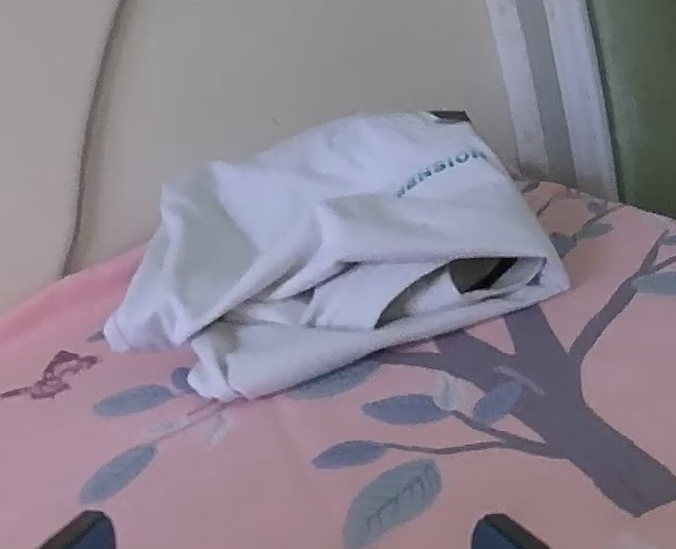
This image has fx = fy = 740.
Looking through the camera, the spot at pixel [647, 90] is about 20.4 inches away.
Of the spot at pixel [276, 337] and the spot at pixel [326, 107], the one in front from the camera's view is the spot at pixel [276, 337].
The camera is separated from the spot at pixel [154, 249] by 16.0 inches.
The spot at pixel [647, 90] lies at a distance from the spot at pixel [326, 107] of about 10.3 inches.
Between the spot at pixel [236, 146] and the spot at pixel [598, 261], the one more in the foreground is the spot at pixel [598, 261].
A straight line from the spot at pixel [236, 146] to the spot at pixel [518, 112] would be 10.3 inches long.
